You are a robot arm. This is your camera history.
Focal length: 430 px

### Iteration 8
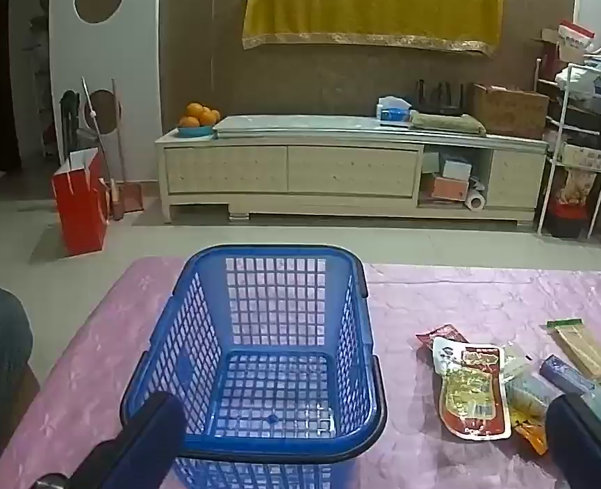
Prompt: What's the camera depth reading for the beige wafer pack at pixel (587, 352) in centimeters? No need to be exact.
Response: It's roughly 44 centimeters from the lens.

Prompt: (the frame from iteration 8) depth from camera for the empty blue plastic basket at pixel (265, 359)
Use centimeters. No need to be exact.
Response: The camera is 49 centimeters from the empty blue plastic basket at pixel (265, 359).

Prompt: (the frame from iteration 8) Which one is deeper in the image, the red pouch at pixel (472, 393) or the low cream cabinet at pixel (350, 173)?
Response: The low cream cabinet sits farther back.


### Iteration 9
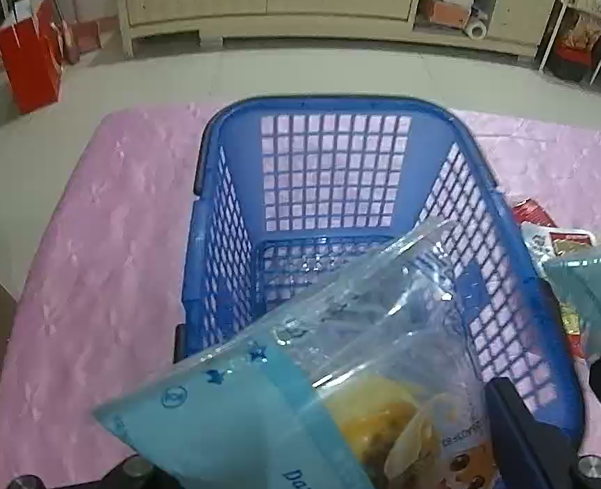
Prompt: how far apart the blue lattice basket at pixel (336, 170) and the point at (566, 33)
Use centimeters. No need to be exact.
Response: About 171 centimeters.

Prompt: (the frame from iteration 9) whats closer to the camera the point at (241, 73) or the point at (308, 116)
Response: Pretty sure it's the point at (308, 116).

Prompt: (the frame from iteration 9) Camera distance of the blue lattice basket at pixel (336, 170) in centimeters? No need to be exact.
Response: Roughly 33 centimeters from the viewpoint.


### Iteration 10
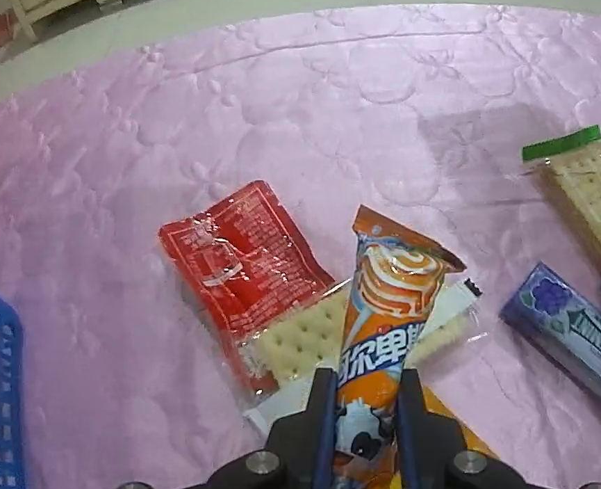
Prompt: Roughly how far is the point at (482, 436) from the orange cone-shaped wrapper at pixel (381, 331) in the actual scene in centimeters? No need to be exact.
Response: About 9 centimeters apart.

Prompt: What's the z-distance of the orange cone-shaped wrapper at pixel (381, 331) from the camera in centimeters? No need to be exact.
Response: About 11 centimeters from the camera.

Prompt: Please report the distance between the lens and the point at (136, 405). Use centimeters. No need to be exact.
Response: Roughly 17 centimeters.


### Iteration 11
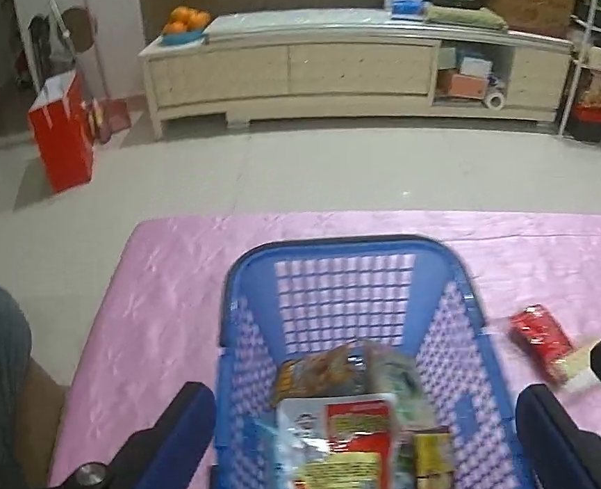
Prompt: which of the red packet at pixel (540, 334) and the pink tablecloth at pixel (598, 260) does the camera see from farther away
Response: I think the pink tablecloth.

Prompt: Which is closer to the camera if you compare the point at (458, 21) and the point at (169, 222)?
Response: The point at (169, 222), it seems.

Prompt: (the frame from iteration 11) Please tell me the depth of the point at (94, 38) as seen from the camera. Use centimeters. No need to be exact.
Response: About 168 centimeters from the camera.

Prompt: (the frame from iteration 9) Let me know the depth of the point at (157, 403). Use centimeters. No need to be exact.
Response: About 7 centimeters.

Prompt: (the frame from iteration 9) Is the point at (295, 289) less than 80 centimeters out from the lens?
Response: Yep.

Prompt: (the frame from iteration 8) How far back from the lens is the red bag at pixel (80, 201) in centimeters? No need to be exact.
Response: It's roughly 157 centimeters from the lens.

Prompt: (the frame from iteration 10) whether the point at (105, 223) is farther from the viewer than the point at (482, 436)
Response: Yep.

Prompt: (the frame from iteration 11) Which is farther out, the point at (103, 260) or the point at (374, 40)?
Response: The point at (374, 40) lies farther out.

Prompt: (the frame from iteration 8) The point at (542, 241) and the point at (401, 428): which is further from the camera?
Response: The farther one is the point at (542, 241).

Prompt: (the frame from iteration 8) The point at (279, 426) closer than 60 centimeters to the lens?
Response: Yep.

